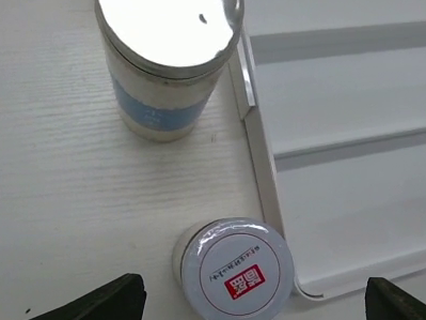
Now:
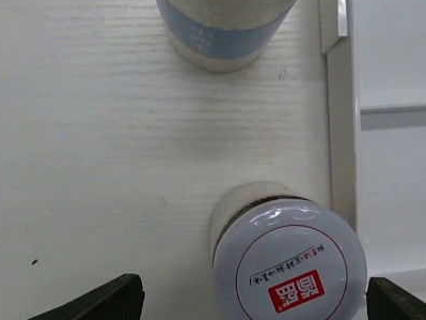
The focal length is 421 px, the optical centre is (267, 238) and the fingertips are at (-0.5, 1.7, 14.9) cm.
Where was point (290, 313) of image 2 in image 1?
[243, 298]
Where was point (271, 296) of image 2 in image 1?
[227, 288]
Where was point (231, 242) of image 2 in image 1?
[192, 253]
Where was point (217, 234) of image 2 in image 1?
[180, 261]
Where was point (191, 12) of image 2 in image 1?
[147, 100]
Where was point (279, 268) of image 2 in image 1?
[229, 266]
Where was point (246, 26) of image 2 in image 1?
[184, 106]
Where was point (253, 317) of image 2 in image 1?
[217, 305]
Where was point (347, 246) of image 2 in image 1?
[276, 245]
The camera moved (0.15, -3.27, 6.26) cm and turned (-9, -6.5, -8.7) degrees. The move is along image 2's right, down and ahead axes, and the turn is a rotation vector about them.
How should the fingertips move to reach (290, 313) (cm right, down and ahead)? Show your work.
Match in image 1: (243, 298)
Lens distortion: small
With the camera's turn undone = (243, 298) rotated by (9, 6.5, 8.7) degrees = (287, 231)
Shift in y = 231 − 313 = -82 px
Pixels from centre = 231 − 238 = -7 px
Depth = (focal length × move down − pixels from centre × move ahead) / shift = (421 × (-3.27) − (-7) × 6.26) / (-82) = (-1376.67 − (-43.82)) / (-82) = -1332.85 / (-82) = 16.3 cm
Right of the camera = (x − centre x) × depth / focal length = (290 − 267) × 16.3 / 421 = 0.9 cm
Down from the camera = (y − centre y) × depth / focal length = (313 − 238) × 16.3 / 421 = 2.9 cm
From the fingertips = (right, down, depth) − fingertips = (0.9, 2.9, 16.3) − (-0.5, 1.7, 14.9) = (1.4, 1.2, 1.4) cm
Would the fingertips close on that exact spot? no
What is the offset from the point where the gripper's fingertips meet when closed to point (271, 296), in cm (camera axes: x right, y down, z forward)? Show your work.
Match in image 1: (227, 288)
Lens distortion: small
With the camera's turn undone = (227, 288) rotated by (9, 6.5, 8.7) degrees = (273, 219)
Shift in y = 219 − 296 = -77 px
Pixels from centre = 219 − 238 = -19 px
Depth = (focal length × move down − pixels from centre × move ahead) / shift = (421 × (-3.27) − (-19) × 6.26) / (-77) = (-1376.67 − (-118.94)) / (-77) = -1257.73 / (-77) = 16.3 cm
Right of the camera = (x − centre x) × depth / focal length = (271 − 267) × 16.3 / 421 = 0.2 cm
Down from the camera = (y − centre y) × depth / focal length = (296 − 238) × 16.3 / 421 = 2.2 cm
From the fingertips = (right, down, depth) − fingertips = (0.2, 2.2, 16.3) − (-0.5, 1.7, 14.9) = (0.7, 0.5, 1.4) cm
Would the fingertips close on that exact spot? maybe
